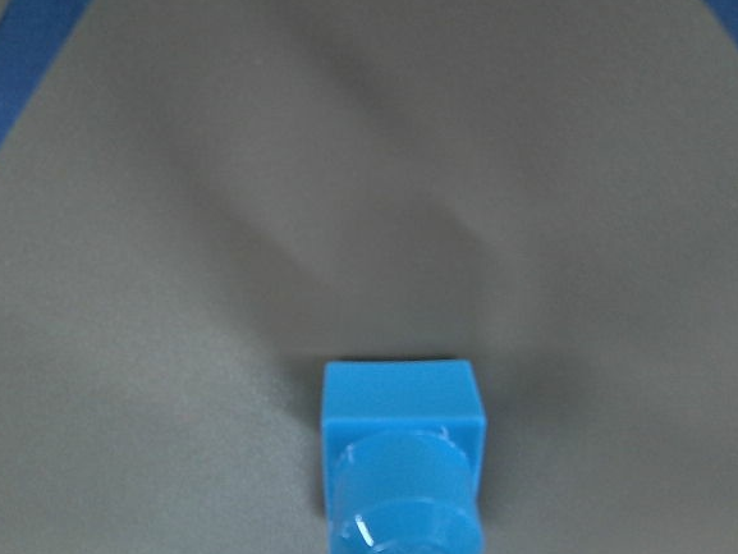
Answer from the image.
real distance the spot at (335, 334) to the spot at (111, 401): 60 mm
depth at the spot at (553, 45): 107 mm
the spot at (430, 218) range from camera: 122 mm
